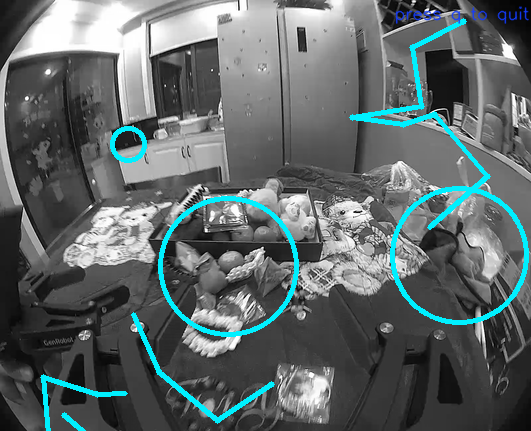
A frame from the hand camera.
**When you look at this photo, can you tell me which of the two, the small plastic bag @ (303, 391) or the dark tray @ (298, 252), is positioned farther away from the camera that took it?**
dark tray

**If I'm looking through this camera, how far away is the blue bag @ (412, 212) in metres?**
0.330

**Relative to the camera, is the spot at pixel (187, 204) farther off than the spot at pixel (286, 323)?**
Yes

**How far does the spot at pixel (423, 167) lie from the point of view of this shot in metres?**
0.623

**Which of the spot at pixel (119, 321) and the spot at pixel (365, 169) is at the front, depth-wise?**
spot at pixel (119, 321)

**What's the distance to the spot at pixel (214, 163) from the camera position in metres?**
1.768

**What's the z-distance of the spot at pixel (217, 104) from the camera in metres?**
1.837

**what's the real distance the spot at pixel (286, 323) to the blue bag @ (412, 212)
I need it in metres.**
0.324

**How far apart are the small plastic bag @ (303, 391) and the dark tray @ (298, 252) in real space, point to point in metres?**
0.208

